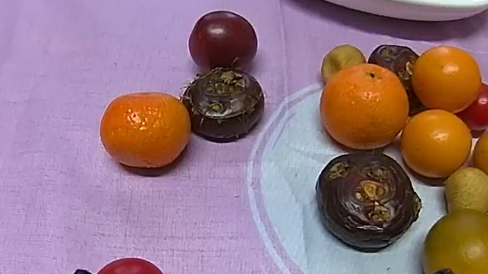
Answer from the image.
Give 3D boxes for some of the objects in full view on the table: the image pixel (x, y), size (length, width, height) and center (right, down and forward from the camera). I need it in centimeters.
1. dark brown water chestnut: [367, 200]; [4.2, 3.9, 2.2]; [5.2, 2.9, 16.4] cm

